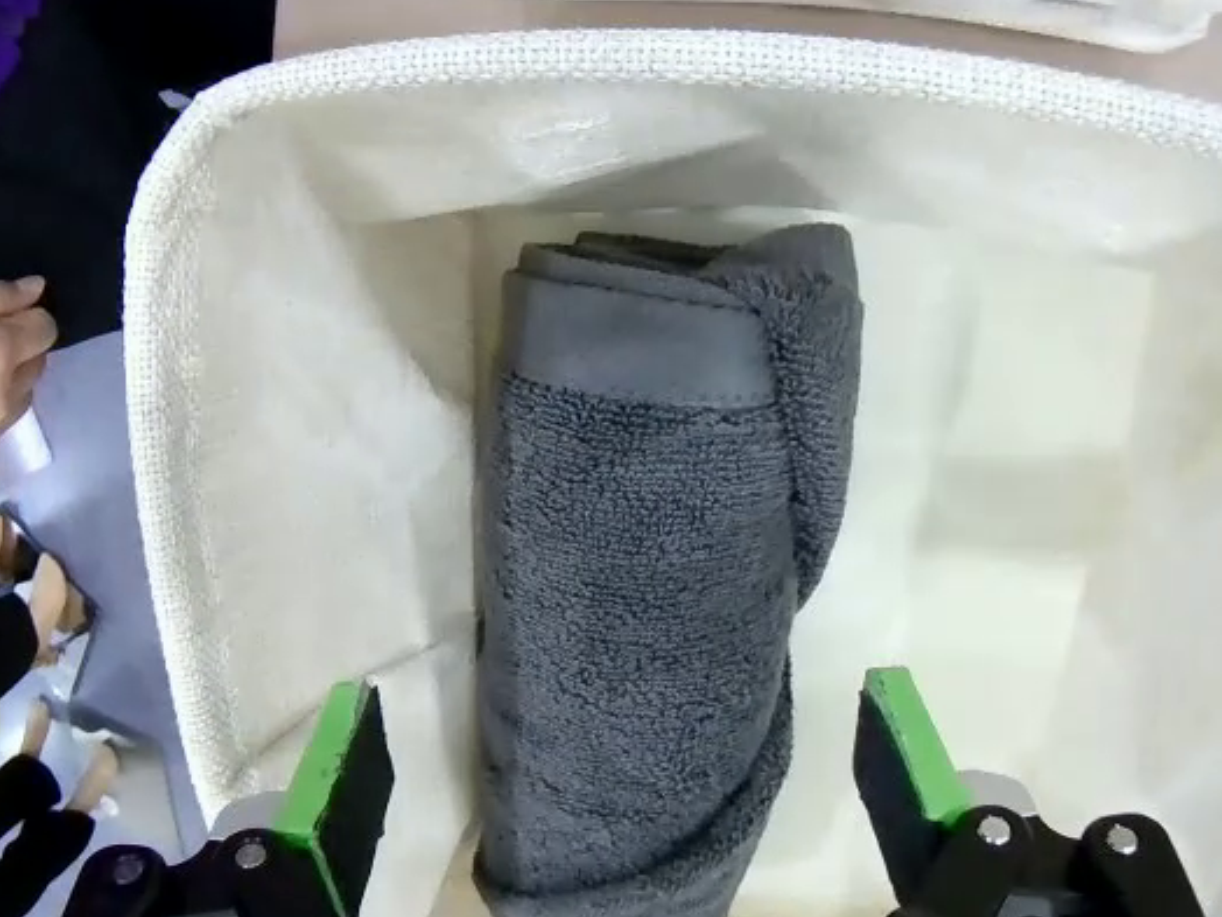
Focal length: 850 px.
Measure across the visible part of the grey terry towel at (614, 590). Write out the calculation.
Real span ~ 7.4 cm
Edges: (487, 577), (795, 609)
Span in pixels = sqrt((795 - 487)**2 + (609 - 577)**2) = 310 px
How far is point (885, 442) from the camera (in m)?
0.230
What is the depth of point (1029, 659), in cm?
23.6
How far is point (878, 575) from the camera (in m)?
0.241
